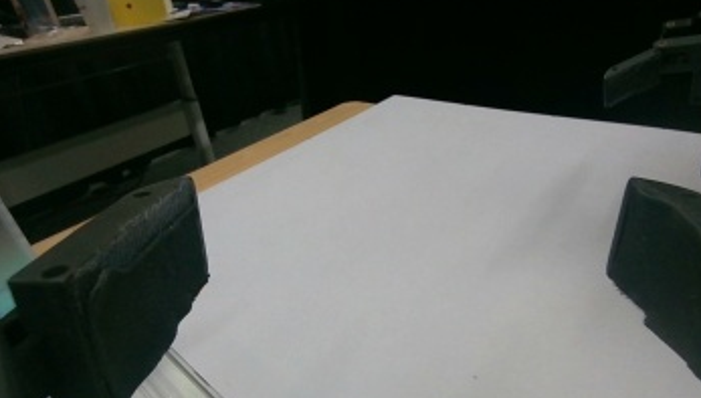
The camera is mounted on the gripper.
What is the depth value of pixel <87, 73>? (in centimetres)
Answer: The camera is 173.7 centimetres from pixel <87, 73>.
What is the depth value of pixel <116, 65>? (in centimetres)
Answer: The camera is 179.7 centimetres from pixel <116, 65>.
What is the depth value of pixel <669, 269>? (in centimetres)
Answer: The camera is 7.3 centimetres from pixel <669, 269>.
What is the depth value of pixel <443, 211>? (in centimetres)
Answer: The camera is 39.4 centimetres from pixel <443, 211>.
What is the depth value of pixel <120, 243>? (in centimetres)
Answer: The camera is 6.9 centimetres from pixel <120, 243>.
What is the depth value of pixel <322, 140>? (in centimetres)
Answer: The camera is 57.2 centimetres from pixel <322, 140>.
